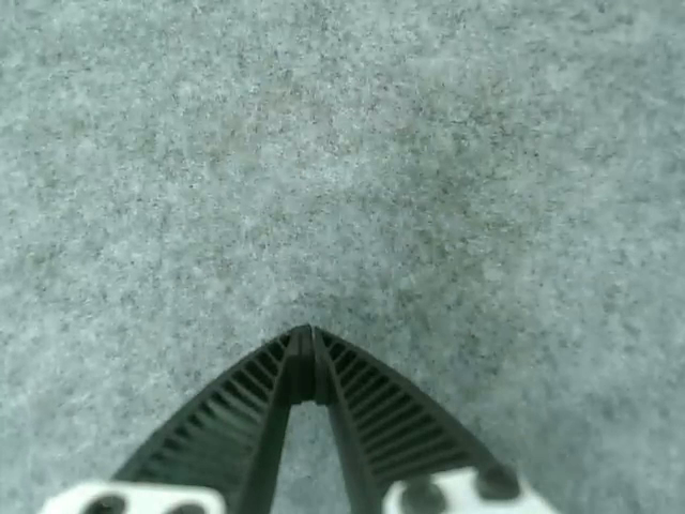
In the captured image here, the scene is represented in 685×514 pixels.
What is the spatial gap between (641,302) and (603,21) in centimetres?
11.2

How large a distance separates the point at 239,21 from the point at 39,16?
0.078 metres

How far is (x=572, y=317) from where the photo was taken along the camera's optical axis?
159 mm

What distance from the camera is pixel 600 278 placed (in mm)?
163

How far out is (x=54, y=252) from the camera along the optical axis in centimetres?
16.1

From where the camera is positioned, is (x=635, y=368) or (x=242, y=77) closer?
(x=635, y=368)

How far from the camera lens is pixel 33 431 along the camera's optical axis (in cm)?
14.5

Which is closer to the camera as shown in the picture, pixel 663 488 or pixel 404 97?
pixel 663 488

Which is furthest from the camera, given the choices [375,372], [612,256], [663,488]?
[612,256]

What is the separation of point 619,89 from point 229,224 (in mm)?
153

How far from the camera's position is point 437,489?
0.072 m

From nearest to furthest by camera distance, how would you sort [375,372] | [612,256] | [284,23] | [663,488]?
[375,372] < [663,488] < [612,256] < [284,23]

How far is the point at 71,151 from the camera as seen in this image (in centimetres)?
17.1

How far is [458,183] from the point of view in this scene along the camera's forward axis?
0.562ft

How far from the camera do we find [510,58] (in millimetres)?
185

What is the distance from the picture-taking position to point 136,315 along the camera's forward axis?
0.156 meters

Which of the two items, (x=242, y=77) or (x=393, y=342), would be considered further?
(x=242, y=77)

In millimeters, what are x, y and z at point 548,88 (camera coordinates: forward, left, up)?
(182, -78, 63)

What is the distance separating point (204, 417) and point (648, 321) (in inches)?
5.63

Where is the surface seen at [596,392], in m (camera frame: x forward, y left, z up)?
(0.152, -0.080, -0.042)

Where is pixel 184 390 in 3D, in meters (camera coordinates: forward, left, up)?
(0.150, 0.048, -0.041)

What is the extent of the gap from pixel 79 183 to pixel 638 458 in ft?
0.662

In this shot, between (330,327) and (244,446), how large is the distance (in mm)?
73
